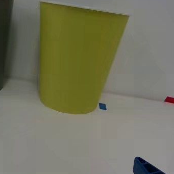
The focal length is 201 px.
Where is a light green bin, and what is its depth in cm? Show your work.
Position in the image: (76, 57)
Edges: (68, 113), (84, 8)
Apparent size = sqrt((84 - 68)^2 + (113 - 8)^2) = 106 px
Real size ≈ 22.8 cm
Distance from the camera = focal length * real size / apparent size = 201 * 22.8 / 106 = 43.2 cm
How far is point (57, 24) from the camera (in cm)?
38.2
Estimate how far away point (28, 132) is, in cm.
38.8
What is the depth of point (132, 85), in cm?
62.5
